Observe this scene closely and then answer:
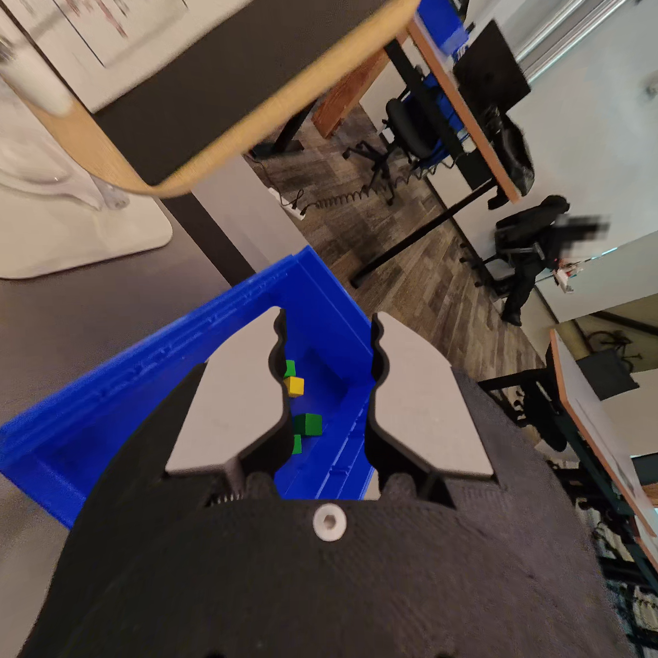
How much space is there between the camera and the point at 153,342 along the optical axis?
186 millimetres

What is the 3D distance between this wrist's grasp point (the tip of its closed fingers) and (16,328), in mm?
259

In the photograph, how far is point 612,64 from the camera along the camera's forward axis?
8.710 feet

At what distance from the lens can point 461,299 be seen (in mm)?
3198

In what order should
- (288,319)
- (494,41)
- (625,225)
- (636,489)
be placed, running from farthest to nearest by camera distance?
(625,225) > (636,489) > (494,41) > (288,319)

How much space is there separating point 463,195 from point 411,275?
2154 millimetres

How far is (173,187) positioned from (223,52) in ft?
0.242

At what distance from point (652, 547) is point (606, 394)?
100.8 cm

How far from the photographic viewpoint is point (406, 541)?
0.048 meters

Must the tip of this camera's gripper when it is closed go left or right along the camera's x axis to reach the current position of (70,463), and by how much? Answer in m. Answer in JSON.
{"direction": "left", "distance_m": 0.198}

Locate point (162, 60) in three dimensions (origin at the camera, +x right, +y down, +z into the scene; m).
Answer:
(-0.086, -0.139, 0.143)

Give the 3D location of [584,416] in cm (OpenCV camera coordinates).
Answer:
(153.5, 52.9, 166.1)

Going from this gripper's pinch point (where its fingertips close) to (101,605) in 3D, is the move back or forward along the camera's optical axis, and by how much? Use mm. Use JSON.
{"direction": "back", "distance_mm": 104}

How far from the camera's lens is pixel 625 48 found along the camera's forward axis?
2.578 metres

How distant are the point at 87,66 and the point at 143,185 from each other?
0.195ft

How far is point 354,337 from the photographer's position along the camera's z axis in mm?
366

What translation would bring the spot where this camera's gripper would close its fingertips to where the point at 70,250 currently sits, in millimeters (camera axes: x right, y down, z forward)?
(-242, -65, 113)

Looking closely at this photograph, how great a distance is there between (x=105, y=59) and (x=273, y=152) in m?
2.047

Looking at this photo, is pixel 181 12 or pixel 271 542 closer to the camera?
pixel 271 542

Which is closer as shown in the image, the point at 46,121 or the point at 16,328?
the point at 46,121

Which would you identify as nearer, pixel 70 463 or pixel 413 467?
pixel 413 467

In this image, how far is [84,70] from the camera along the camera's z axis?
14.0cm

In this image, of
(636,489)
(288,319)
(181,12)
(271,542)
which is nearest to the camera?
(271,542)

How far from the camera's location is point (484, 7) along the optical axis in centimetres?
250.6

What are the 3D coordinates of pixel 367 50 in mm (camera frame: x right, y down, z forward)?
(22, -157, 156)

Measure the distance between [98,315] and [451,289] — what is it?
3306mm

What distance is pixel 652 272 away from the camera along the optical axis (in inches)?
186.79
